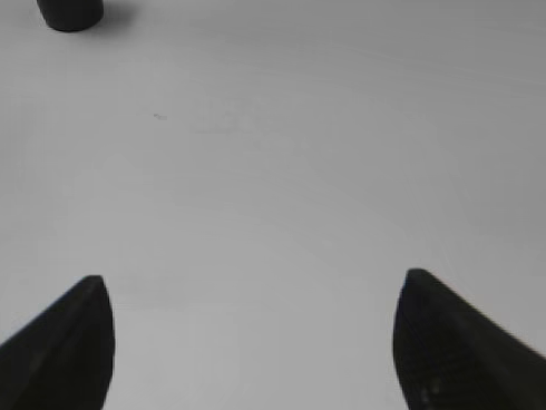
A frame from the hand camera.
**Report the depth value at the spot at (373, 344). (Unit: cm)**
The spot at (373, 344) sits about 32.2 centimetres away.

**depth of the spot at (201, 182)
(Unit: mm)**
I'd estimate 396 millimetres.

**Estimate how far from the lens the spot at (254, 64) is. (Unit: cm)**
48.3 centimetres from the camera.

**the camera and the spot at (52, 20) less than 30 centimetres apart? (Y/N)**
N

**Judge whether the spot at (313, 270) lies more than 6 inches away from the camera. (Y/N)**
Y

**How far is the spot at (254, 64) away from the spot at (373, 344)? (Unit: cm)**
~27.2 centimetres

